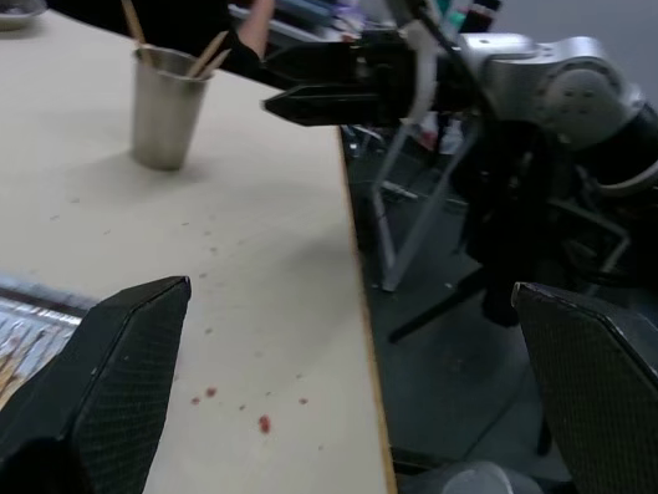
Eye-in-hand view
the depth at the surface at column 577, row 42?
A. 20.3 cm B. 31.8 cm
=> B
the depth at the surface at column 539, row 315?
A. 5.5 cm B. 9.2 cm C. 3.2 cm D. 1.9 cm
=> B
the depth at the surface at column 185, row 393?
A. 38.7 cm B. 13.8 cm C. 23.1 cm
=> C
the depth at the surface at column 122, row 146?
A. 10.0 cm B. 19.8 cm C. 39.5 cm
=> C
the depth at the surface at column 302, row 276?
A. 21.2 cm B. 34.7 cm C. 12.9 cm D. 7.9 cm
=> B
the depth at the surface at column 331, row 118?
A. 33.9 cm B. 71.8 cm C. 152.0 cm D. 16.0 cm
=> A
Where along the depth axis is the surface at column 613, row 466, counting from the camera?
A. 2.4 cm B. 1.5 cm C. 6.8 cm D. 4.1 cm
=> C
